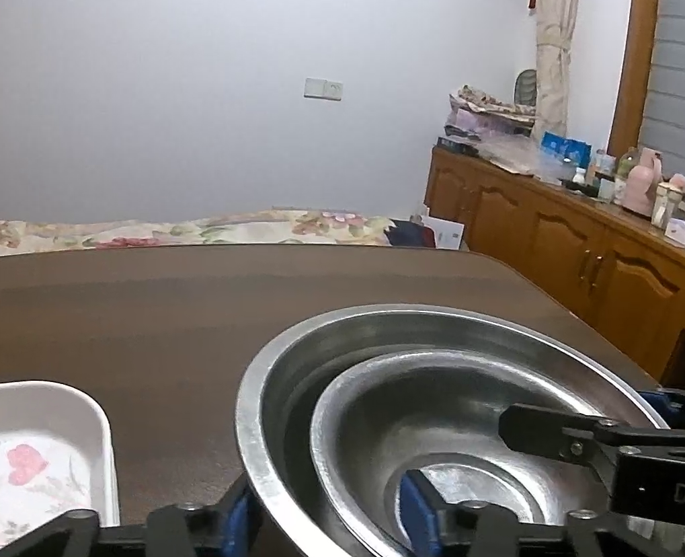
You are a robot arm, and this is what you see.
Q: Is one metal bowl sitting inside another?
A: Yes, a smaller metal bowl sits inside a larger one.
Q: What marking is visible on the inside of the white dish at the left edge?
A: It has a pink flower-like print on it.
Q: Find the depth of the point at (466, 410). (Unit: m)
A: It's about 0.21 metres away.
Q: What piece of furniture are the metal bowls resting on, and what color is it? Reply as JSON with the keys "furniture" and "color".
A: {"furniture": "table", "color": "brown"}
